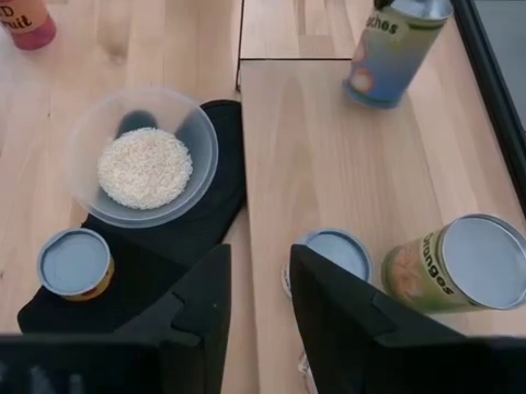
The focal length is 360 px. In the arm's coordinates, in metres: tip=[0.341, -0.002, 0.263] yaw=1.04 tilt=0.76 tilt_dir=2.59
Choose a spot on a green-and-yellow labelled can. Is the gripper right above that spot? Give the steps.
Green-and-yellow labelled can: pixel (465, 268)
Going straight down, the gripper lands at: (231, 318)
Error right in the picture ≈ 0.162 m
Error up in the picture ≈ 0.024 m
Picture right, in the arm's axes = (cos(yaw), sin(yaw)) = (cos(1.04), sin(1.04)) = (0.506, 0.862)
Picture up, in the arm's axes = (-sin(yaw), cos(yaw)) = (-0.862, 0.506)
Move = error right · picture right + error up · picture up = 0.162 · (0.506, 0.862) + 0.024 · (-0.862, 0.506) = (0.061, 0.152) m
New position = tip + move = (0.341, -0.002) + (0.061, 0.152) = (0.402, 0.150) m
Length of the move = √(0.061² + 0.152²) = 0.164 m
Lined up (within 0.02 m)? 0.164 ≥ 0.02, so no
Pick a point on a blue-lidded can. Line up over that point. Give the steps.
Blue-lidded can: pixel (404, 25)
Going straight down, the gripper lands at: (231, 318)
Error right in the picture ≈ 0.148 m
Error up in the picture ≈ 0.233 m
Picture right, in the arm's axes = (cos(yaw), sin(yaw)) = (cos(1.04), sin(1.04)) = (0.506, 0.862)
Picture up, in the arm's axes = (-sin(yaw), cos(yaw)) = (-0.862, 0.506)
Move = error right · picture right + error up · picture up = 0.148 · (0.506, 0.862) + 0.233 · (-0.862, 0.506) = (-0.126, 0.245) m
New position = tip + move = (0.341, -0.002) + (-0.126, 0.245) = (0.215, 0.243) m
Length of the move = √((-0.126)² + 0.245²) = 0.276 m
Already lined up (within 0.02 m)? 0.276 ≥ 0.02, so no
